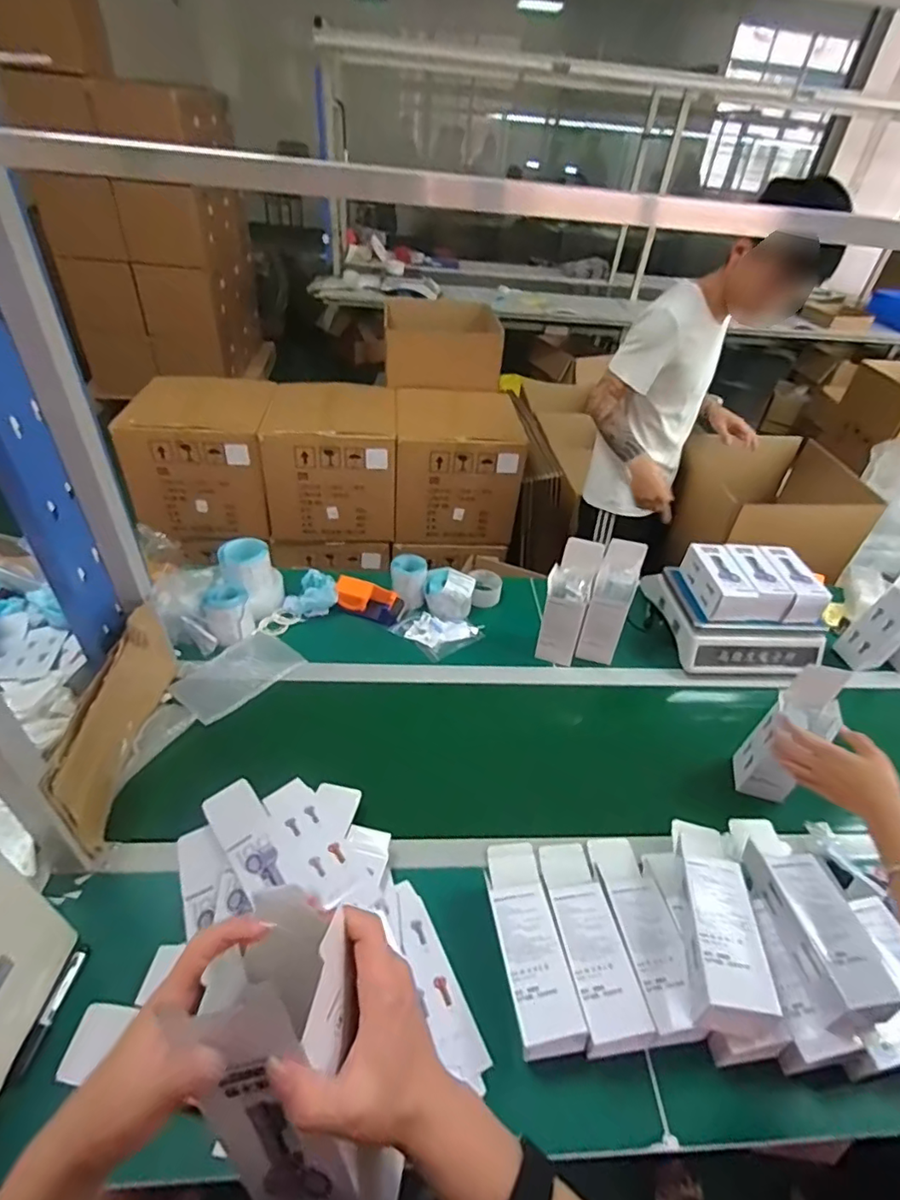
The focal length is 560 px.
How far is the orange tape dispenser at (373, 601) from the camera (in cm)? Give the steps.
Edges: (335, 586), (403, 610)
Real span: about 15.5 cm
Apparent span = sqrt((403 - 335)^2 + (610 - 586)^2) = 72 px
Depth = focal length * real span / apparent span = 560 * 15.5 / 72 = 120.6 cm
